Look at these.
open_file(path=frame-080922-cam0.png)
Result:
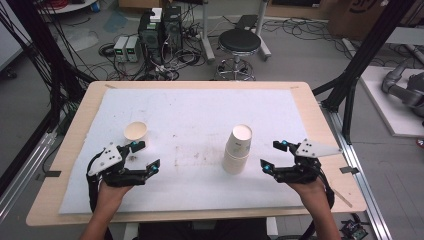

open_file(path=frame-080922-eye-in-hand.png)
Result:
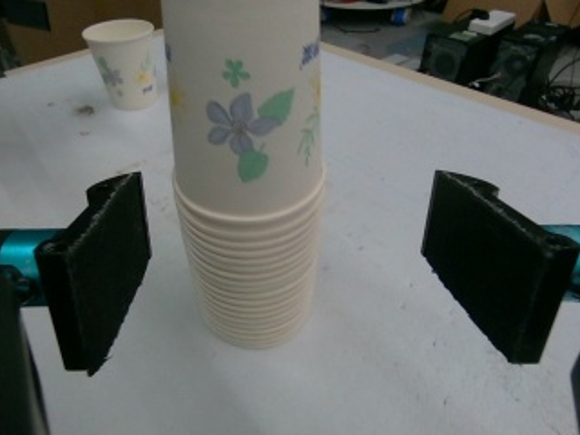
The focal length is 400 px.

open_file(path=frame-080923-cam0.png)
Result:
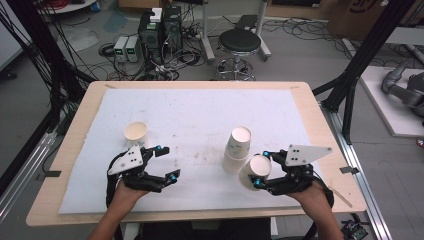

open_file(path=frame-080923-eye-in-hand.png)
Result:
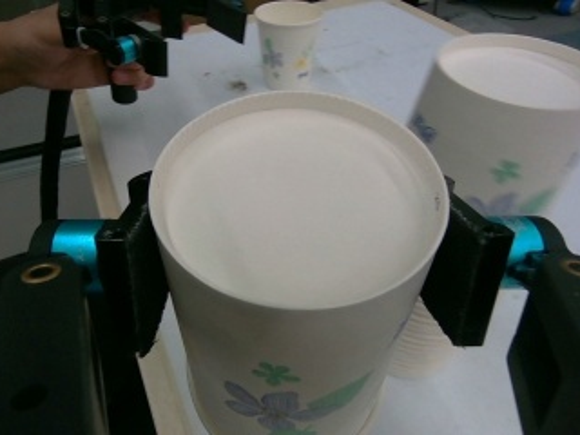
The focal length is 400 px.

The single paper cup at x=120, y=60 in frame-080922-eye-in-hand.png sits 0.394 m from the camera.
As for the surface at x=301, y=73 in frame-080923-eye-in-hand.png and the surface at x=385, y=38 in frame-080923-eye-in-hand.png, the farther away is the surface at x=385, y=38 in frame-080923-eye-in-hand.png.
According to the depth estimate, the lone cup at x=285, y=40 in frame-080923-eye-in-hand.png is 0.408 m from the camera.
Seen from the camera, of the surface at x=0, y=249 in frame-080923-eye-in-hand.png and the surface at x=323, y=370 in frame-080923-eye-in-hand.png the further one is the surface at x=0, y=249 in frame-080923-eye-in-hand.png.
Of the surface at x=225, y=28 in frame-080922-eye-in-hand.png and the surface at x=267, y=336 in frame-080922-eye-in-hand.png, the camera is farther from the surface at x=267, y=336 in frame-080922-eye-in-hand.png.
